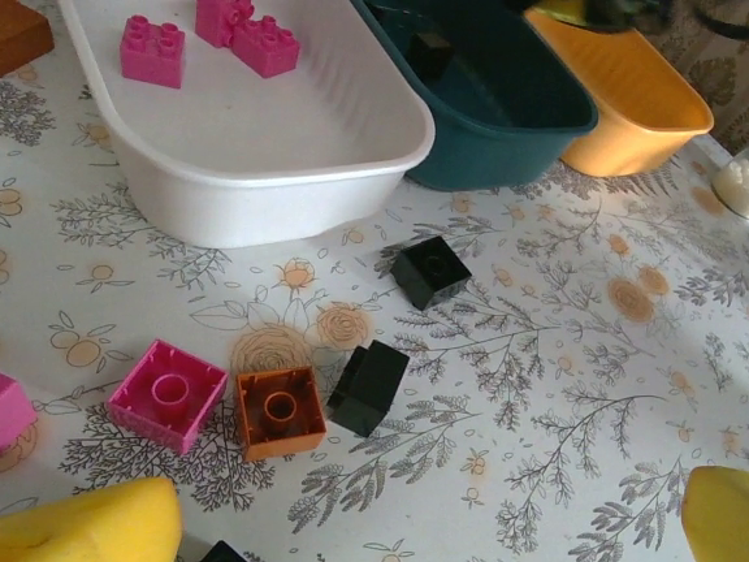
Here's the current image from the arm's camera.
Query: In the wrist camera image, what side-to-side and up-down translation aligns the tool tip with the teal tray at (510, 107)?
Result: right by 7.3 centimeters, up by 4.2 centimeters
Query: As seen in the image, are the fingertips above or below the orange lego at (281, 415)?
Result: below
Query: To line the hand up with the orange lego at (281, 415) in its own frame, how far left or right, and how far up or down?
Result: left by 6.2 centimeters, down by 6.3 centimeters
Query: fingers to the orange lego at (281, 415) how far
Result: roughly 13.8 centimeters
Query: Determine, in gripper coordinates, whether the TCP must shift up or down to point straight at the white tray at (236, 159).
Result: up
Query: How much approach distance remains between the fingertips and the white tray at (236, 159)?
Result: roughly 23.7 centimeters
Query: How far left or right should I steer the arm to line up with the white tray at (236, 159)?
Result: left by 11.1 centimeters
